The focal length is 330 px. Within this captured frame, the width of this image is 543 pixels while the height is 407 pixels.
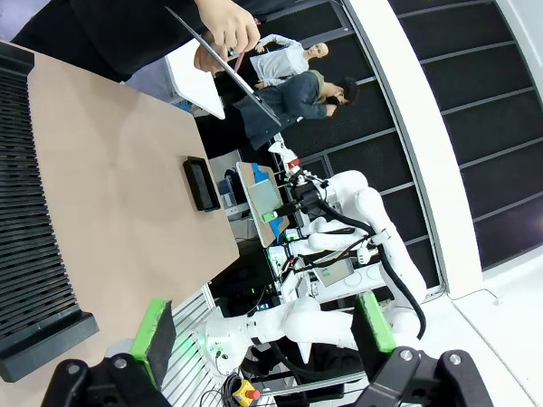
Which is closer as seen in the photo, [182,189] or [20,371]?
[20,371]

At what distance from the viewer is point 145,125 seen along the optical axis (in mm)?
847

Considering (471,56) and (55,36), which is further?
(471,56)

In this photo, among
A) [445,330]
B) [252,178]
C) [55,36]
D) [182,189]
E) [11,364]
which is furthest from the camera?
[445,330]

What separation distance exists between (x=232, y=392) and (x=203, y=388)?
0.189 m

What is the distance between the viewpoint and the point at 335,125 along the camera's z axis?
15.821 feet

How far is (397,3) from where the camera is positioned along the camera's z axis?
13.709 ft

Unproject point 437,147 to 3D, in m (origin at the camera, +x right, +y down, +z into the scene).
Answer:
(2.378, -0.806, 4.250)

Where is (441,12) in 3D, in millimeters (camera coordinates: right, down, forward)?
(2673, -3020, 4051)

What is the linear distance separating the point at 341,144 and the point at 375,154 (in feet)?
1.746

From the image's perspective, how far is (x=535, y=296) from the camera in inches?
125.79

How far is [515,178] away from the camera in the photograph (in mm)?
4169

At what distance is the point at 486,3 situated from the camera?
3.843m

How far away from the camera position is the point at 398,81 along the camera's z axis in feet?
14.008

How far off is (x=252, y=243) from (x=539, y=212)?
4.969 metres

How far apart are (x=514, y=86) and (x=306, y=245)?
4.596m

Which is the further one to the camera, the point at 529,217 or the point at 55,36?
the point at 529,217

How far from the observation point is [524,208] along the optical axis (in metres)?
4.181

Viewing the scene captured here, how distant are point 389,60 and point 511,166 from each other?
100.13 inches

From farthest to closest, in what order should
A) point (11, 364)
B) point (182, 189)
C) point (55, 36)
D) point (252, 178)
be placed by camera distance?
point (252, 178)
point (182, 189)
point (55, 36)
point (11, 364)

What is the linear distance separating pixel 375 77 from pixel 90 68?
4.654 m

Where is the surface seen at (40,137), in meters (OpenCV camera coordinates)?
(-0.398, -0.117, 0.459)

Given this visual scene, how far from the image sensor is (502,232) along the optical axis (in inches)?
169.78
